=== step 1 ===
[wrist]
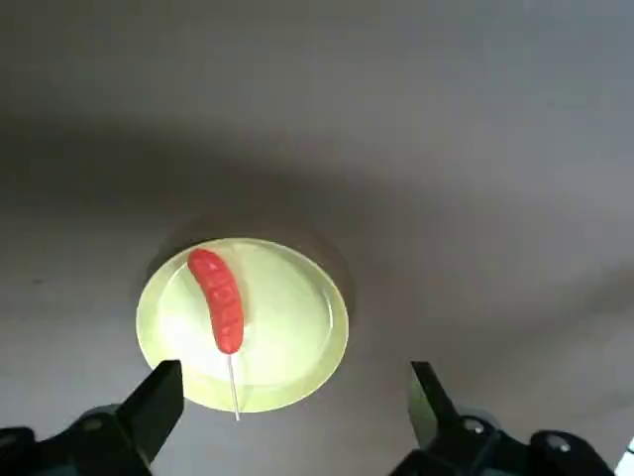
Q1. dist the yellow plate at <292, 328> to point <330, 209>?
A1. 12.2 cm

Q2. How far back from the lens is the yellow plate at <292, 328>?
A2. 36.7 cm

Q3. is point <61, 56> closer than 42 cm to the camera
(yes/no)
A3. Yes

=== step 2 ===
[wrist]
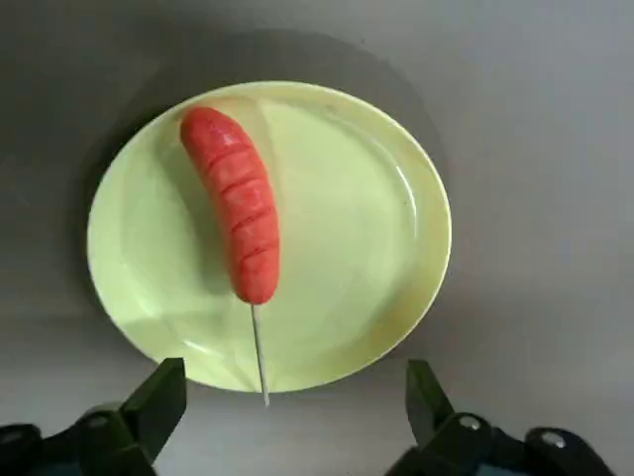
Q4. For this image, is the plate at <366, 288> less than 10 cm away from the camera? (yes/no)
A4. No

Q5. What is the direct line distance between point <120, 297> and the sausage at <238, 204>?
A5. 9.5 cm

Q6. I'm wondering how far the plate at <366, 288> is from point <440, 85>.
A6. 12.0 cm

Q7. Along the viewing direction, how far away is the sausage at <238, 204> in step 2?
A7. 17.3 cm

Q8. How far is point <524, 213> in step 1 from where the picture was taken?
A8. 33.5 cm

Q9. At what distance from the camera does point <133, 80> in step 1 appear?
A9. 27.7 cm

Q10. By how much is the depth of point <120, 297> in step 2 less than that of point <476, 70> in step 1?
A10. 7.7 cm

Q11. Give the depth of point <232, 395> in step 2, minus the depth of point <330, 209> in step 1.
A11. -5.3 cm

